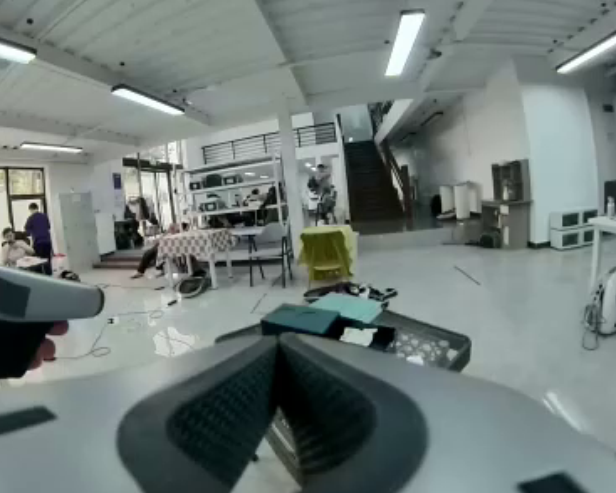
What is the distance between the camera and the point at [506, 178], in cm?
It's about 344.7 cm away.
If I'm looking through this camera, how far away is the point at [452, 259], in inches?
I'd say 135.1 in.
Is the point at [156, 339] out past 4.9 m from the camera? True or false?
False.
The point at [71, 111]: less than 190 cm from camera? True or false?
False.
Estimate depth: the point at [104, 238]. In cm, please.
The depth is 527.9 cm.
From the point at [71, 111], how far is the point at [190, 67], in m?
About 2.160 m.
